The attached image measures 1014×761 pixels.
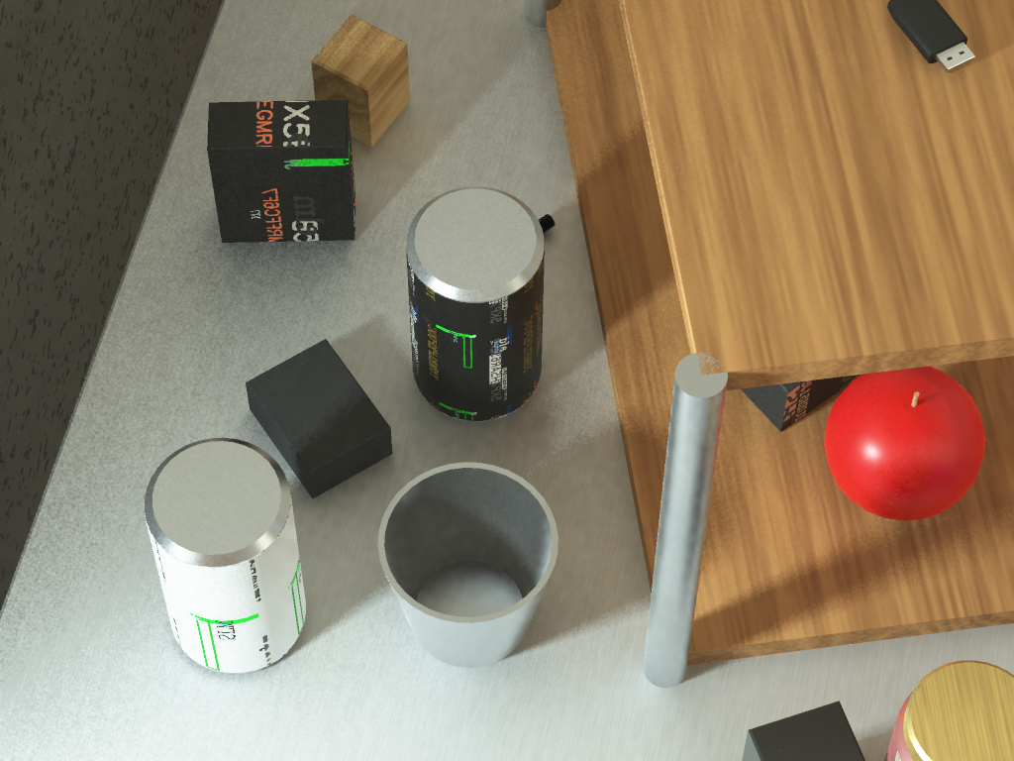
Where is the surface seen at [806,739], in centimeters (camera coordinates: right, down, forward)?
(13.6, 16.3, 124.0)

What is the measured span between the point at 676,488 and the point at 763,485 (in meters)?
0.218

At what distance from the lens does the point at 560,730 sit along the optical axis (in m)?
1.306

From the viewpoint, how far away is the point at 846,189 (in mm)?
1129

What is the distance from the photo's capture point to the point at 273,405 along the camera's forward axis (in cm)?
136.4

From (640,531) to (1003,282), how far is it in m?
0.307

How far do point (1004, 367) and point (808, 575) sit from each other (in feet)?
0.521

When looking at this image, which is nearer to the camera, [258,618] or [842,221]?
[842,221]

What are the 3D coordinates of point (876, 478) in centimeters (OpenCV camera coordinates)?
(17.6, 4.6, 129.9)

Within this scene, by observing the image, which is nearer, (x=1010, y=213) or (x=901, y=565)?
(x=1010, y=213)

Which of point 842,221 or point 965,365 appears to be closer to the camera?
point 842,221

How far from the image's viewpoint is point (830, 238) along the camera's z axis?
111.7 cm

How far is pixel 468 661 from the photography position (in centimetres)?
131.2

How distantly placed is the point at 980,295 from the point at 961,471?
21.4 cm

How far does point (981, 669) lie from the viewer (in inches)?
47.72

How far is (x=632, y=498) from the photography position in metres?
1.370

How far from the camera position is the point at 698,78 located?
115.8 centimetres
